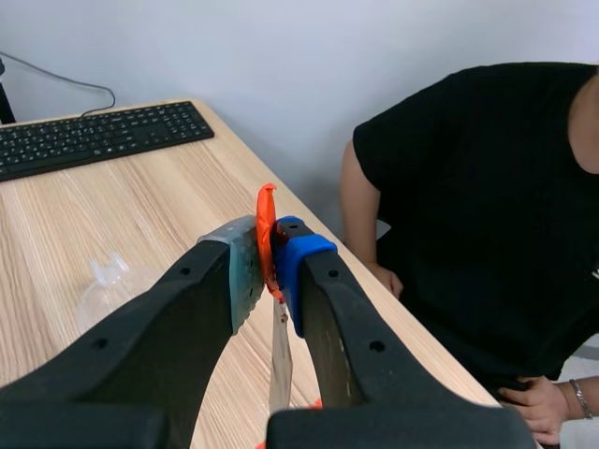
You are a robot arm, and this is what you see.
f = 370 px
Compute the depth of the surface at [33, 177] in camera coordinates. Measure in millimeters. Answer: 548
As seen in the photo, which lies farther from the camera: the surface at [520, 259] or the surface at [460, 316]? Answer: surface at [460, 316]
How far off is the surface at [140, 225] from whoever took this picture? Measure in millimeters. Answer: 530
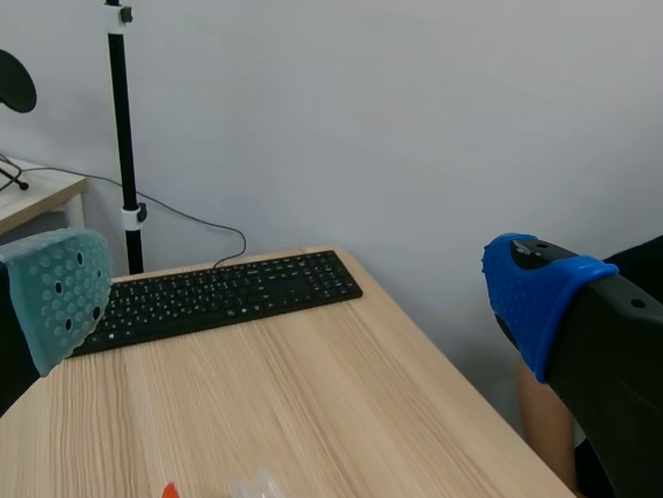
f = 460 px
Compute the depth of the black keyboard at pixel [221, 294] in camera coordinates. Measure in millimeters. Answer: 664
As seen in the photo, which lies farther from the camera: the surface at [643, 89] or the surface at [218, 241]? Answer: surface at [218, 241]
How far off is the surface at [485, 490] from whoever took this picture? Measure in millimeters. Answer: 479
